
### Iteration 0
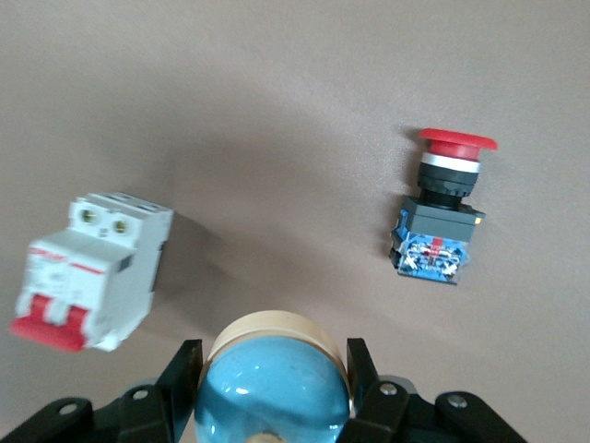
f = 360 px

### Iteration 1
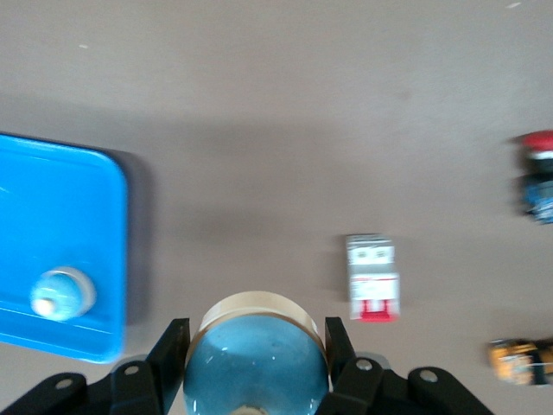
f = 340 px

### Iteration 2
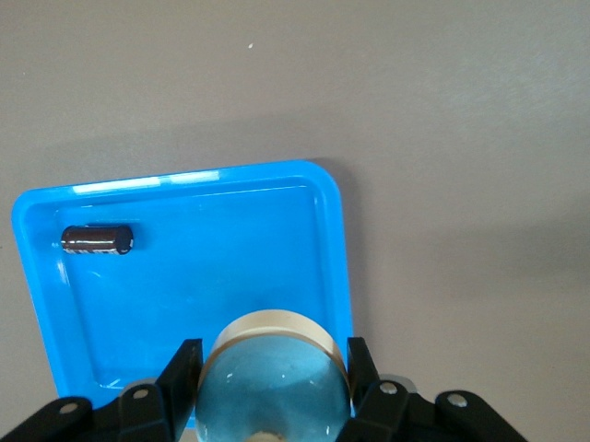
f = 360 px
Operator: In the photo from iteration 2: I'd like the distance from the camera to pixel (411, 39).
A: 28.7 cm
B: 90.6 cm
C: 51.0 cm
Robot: A
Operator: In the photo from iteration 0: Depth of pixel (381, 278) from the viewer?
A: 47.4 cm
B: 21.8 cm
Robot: B
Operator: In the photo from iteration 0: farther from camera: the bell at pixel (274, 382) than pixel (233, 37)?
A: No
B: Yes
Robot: A
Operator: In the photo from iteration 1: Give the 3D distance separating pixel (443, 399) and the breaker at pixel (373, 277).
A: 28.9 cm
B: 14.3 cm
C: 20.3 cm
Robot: C
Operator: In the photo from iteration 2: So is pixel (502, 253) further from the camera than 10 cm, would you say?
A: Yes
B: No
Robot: A
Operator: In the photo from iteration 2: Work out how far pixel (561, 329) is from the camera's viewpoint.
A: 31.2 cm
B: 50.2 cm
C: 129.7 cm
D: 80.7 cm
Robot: A
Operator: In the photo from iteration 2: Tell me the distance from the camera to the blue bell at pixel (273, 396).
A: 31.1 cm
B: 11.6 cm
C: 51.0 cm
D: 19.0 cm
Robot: B
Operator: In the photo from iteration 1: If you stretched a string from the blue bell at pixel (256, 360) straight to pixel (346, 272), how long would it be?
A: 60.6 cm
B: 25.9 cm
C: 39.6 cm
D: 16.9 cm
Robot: B
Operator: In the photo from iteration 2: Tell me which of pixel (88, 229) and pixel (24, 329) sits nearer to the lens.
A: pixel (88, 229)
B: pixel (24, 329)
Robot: A
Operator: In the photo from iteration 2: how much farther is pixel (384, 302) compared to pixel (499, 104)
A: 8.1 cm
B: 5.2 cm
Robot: B
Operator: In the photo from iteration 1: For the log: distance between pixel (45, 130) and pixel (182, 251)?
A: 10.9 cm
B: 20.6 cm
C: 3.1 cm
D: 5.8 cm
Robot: B
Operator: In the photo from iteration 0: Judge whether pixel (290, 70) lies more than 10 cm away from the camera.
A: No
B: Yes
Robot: B
